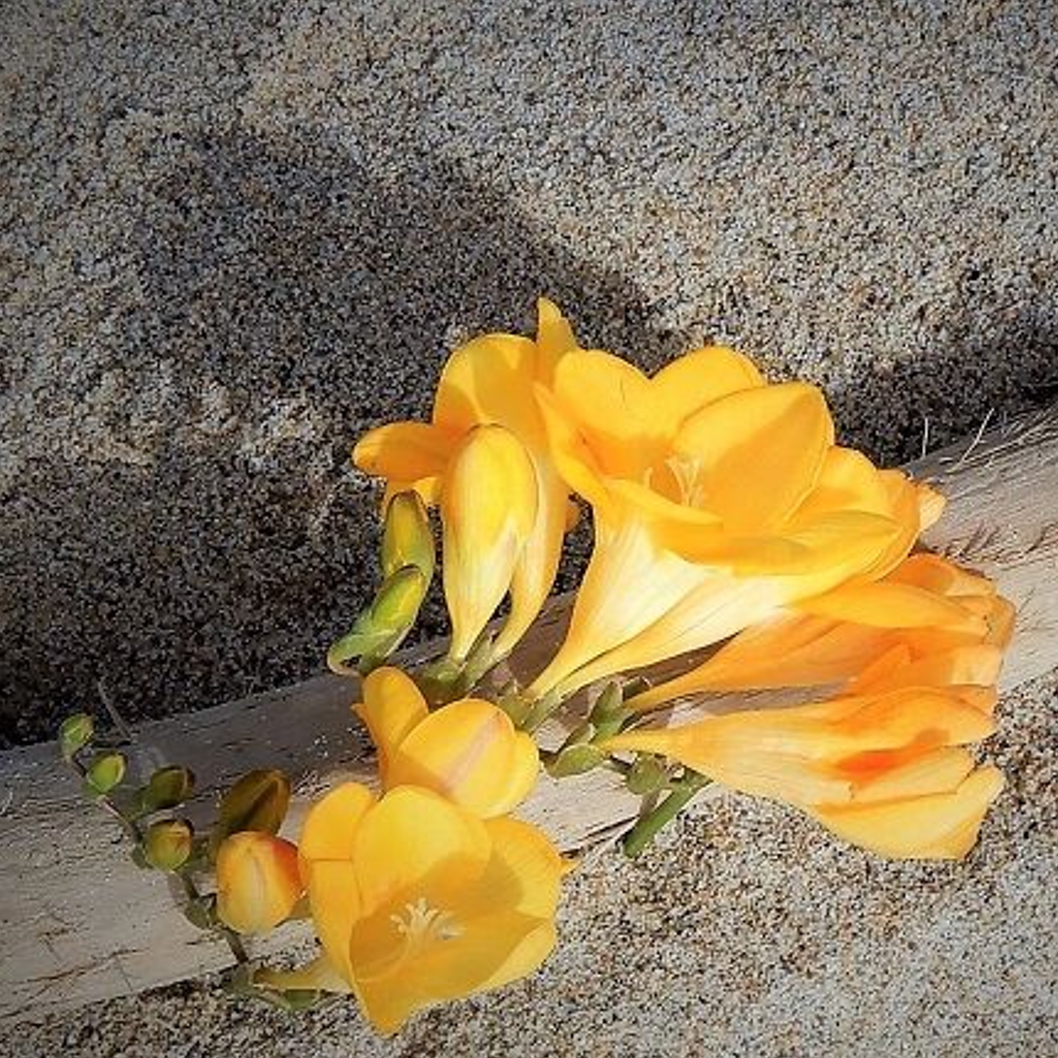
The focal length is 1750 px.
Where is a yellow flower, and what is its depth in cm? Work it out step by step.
Pixel: (707, 505)
Endpoints: (594, 515), (933, 490)
Size in pixels = √((933 - 594)² + (515 - 490)²) = 340 px
True size ≈ 5.0 cm
Distance from the camera = focal length · true size / size in pixels = 1750 · 5.0 / 340 = 25.7 cm
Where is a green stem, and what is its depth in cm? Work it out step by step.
Pixel: (180, 884)
Endpoints: (102, 798), (249, 960)
Size in pixels = √((249 - 102)² + (960 - 798)²) = 219 px
True size ≈ 3.6 cm
Distance from the camera = focal length · true size / size in pixels = 1750 · 3.6 / 219 = 28.8 cm
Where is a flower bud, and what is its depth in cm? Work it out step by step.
Pixel: (485, 527)
Endpoints: (463, 658), (503, 426)
Size in pixels = √((503 - 463)² + (658 - 426)²) = 235 px
True size ≈ 3.5 cm
Distance from the camera = focal length · true size / size in pixels = 1750 · 3.5 / 235 = 26.1 cm
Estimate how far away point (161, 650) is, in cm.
36.5
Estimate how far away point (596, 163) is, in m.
0.373
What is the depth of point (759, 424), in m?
0.253
